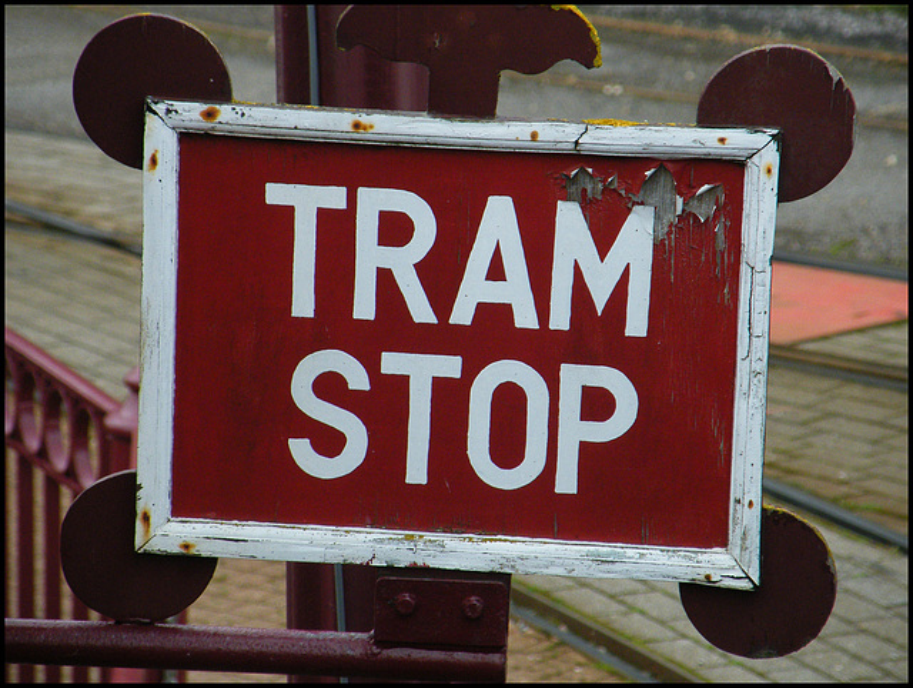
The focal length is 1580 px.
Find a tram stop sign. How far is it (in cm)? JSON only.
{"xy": [457, 340], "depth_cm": 119.7}
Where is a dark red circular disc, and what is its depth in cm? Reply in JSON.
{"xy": [141, 76], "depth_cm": 120.6}
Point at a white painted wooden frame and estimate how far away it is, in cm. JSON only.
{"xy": [451, 545], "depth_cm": 120.3}
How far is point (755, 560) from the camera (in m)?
1.194
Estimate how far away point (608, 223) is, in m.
1.185
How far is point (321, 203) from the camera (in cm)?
119.1
